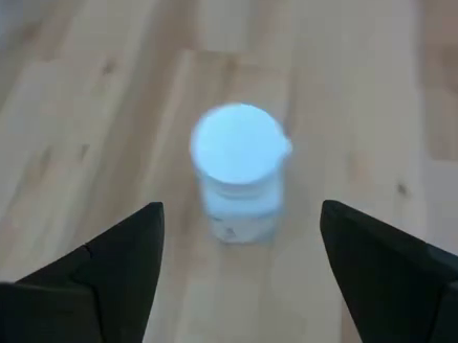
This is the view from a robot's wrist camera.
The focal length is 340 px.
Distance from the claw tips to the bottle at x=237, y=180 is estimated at 2.6 centimeters.
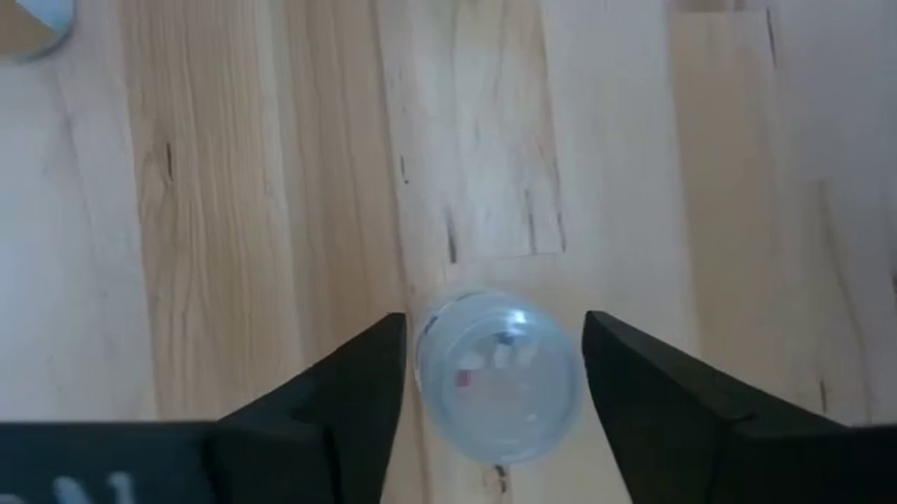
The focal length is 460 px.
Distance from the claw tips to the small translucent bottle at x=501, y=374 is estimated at 2.3 centimeters.
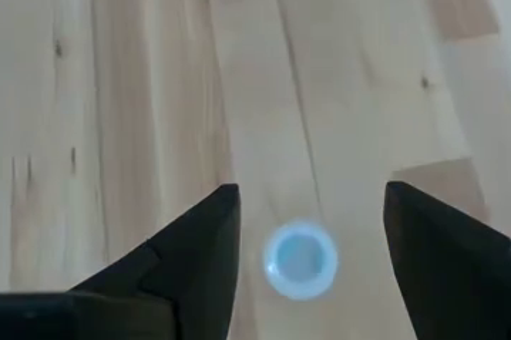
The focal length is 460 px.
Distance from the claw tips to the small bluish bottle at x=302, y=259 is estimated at 8.8 centimeters.
